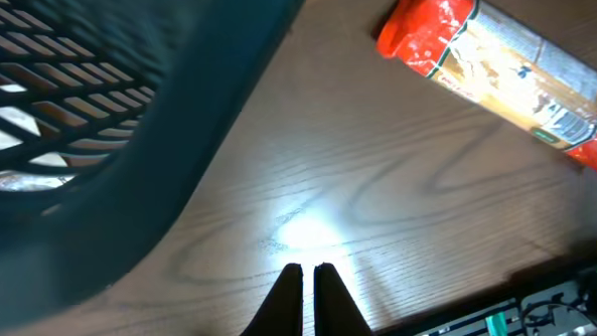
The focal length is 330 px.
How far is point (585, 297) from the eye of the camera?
14.63 inches

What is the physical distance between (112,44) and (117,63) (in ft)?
0.054

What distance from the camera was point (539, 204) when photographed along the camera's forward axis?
0.382 m

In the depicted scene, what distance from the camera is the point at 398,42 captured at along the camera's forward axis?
0.989 feet

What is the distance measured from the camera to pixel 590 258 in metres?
0.402

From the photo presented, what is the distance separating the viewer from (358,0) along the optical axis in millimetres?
320

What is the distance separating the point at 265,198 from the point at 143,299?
0.184m

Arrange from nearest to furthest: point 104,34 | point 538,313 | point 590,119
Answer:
point 104,34, point 590,119, point 538,313

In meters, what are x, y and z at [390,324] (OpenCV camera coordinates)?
(0.115, 0.196, 0.407)

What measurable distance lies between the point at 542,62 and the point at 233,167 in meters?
0.326

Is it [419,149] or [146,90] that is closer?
[146,90]

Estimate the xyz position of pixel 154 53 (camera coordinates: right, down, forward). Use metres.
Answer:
(-0.131, -0.104, 0.299)

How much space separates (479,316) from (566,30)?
33.9cm

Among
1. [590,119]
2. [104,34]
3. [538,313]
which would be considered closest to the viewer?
[104,34]

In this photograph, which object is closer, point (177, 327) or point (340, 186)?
point (340, 186)

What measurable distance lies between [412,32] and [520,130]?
181mm

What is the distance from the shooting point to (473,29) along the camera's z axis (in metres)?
0.296

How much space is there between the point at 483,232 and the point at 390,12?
0.907ft

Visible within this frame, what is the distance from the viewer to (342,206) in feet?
1.206

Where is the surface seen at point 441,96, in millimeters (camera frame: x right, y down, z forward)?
(154, -78, 346)

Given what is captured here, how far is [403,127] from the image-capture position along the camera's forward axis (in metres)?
0.351

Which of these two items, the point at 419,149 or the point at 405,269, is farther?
the point at 405,269

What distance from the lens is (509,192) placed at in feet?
1.235
